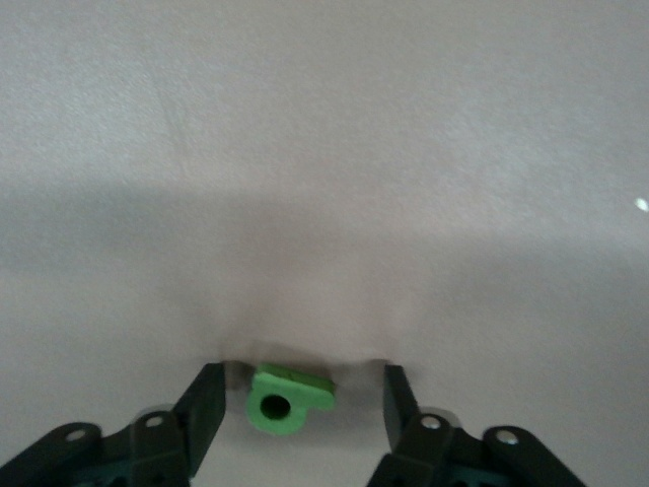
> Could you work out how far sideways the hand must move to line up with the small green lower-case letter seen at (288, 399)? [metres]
left: 0.005 m
